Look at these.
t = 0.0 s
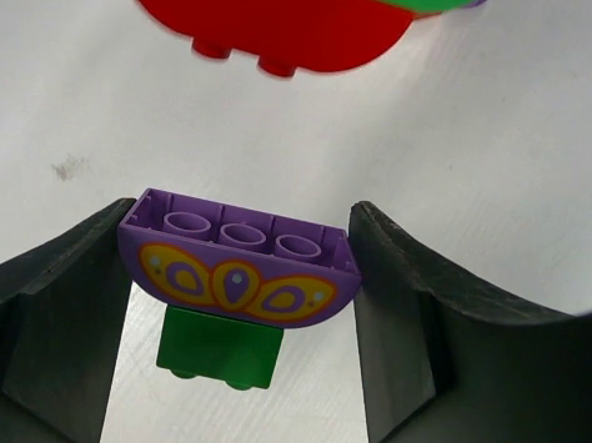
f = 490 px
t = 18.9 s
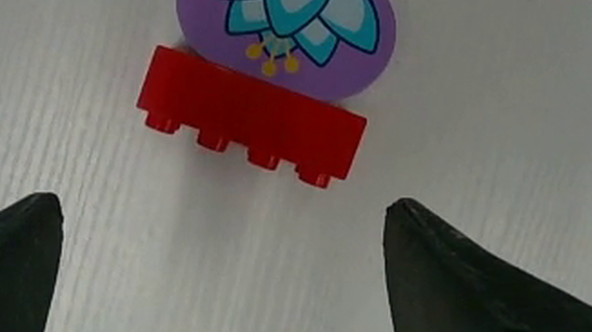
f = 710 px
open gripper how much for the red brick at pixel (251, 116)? Roughly 1.9 cm.
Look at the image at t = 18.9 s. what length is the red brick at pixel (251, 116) It measures roughly 6.4 cm.
